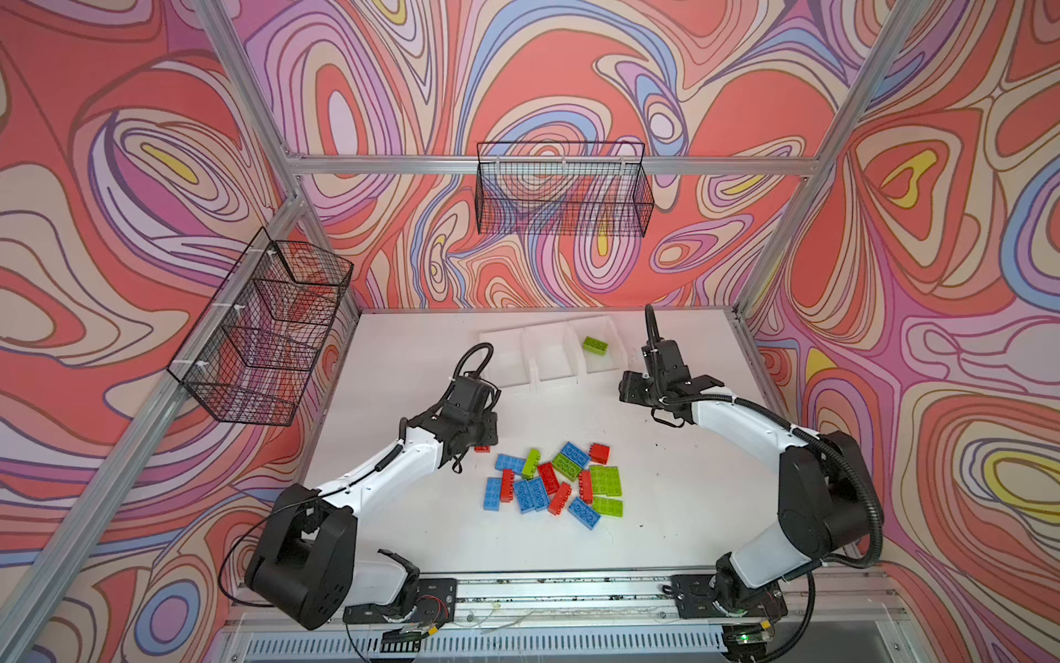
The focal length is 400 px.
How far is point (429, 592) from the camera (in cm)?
74.8
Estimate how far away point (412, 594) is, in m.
0.665
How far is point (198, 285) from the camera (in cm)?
68.6
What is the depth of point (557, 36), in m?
0.773
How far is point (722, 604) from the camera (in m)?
0.721
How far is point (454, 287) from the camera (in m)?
1.217
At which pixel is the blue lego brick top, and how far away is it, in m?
(578, 456), 0.919 m
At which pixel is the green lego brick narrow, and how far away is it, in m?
(534, 454), 0.913 m
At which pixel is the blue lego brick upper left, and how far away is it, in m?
(515, 464), 0.905 m
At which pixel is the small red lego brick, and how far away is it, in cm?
(598, 452), 92.4 cm
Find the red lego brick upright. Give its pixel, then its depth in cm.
(585, 479), 87.3 cm
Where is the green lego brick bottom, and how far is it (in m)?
(604, 506), 0.852 m
